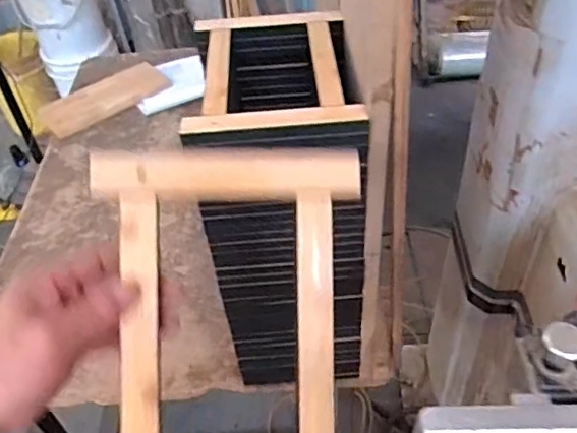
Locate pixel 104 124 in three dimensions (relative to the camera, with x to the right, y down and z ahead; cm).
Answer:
(-48.9, -24.5, 151.5)

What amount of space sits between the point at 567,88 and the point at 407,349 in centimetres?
116.3

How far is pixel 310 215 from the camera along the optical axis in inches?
15.16

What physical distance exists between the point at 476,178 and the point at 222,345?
56.2 cm

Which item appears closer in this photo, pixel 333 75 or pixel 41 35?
pixel 333 75

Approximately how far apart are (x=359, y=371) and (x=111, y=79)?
1189 mm

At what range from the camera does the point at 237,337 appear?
82.4cm

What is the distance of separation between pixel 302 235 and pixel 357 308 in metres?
0.43

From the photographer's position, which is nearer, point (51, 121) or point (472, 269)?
point (472, 269)

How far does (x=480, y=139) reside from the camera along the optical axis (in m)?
1.02

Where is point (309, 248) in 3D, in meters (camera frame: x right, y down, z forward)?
(0.014, 0.022, 0.386)

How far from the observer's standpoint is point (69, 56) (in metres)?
2.59

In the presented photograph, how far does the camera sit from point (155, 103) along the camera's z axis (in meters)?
1.58

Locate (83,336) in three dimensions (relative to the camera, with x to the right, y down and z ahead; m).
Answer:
(-0.126, 0.074, 0.351)

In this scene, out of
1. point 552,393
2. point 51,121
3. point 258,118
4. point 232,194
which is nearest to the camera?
point 552,393

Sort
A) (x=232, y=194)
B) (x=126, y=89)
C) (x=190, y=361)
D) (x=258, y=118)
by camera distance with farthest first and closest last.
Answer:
1. (x=126, y=89)
2. (x=190, y=361)
3. (x=258, y=118)
4. (x=232, y=194)

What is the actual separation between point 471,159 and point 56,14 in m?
2.01

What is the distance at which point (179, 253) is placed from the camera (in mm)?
1169

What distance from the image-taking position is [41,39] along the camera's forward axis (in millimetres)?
2503

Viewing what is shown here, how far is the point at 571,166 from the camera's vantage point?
874 mm

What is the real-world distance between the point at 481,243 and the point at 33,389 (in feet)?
2.90

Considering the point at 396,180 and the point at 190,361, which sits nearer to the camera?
the point at 396,180

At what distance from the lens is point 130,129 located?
1.52m
